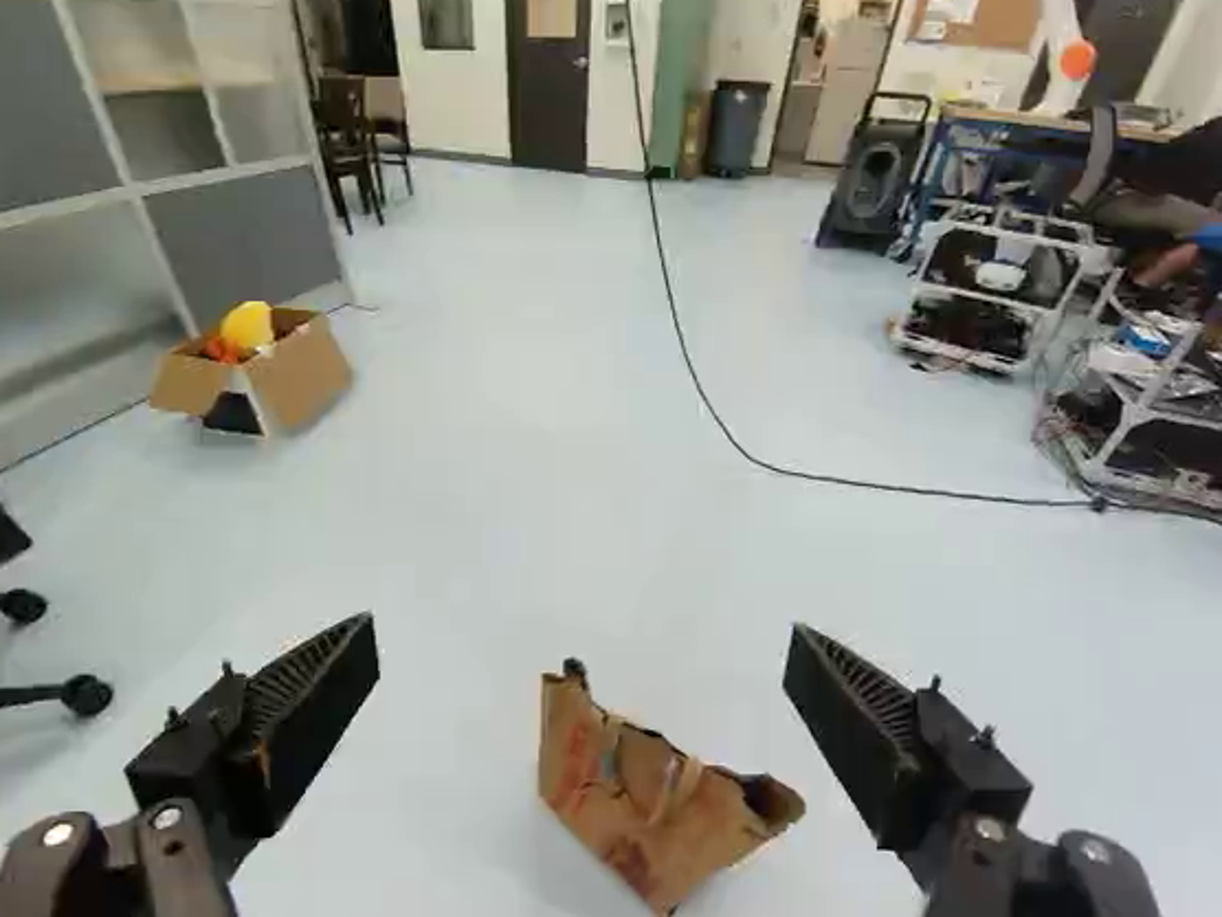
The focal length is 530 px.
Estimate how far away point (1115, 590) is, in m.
1.35
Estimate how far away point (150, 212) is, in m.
1.70
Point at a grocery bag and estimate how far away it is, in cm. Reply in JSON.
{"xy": [664, 819], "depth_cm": 72.1}
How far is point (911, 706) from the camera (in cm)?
13.6
